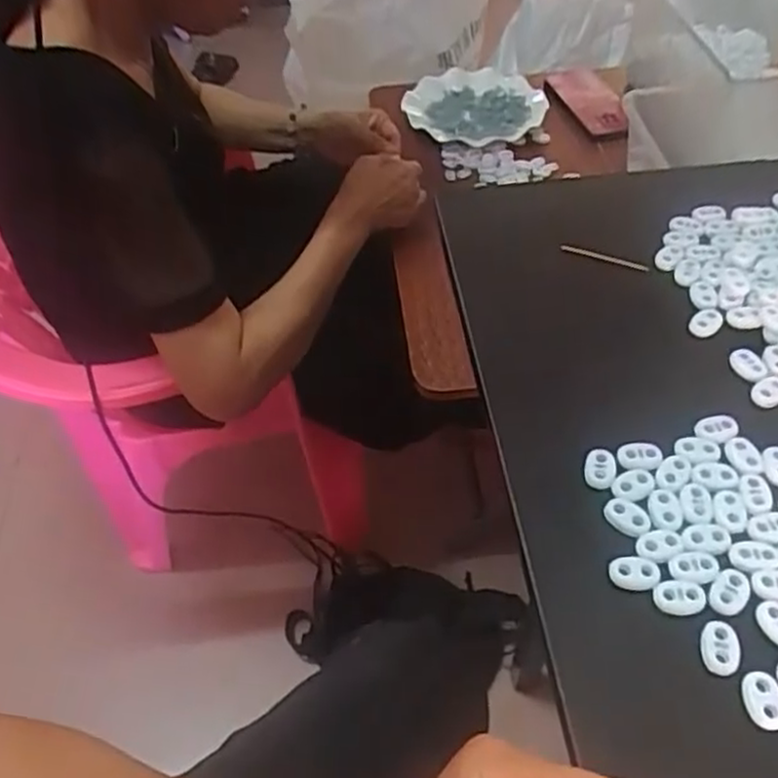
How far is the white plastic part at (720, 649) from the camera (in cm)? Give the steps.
Edges: (720, 621), (720, 676)
Actual size ≈ 2.4 cm
Apparent size = 676 − 621 = 55 px
Focal length ≈ 730 px
Depth = focal length × actual size ÷ apparent size = 730 × 2.4 ÷ 55 = 31.9 cm
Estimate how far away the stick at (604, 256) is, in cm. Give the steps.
Edges: (560, 246), (649, 269)
Actual size ≈ 6.1 cm
Apparent size = √((649 − 560)² + (269 − 246)²) = 92 px
Depth = focal length × actual size ÷ apparent size = 730 × 6.1 ÷ 92 = 48.4 cm
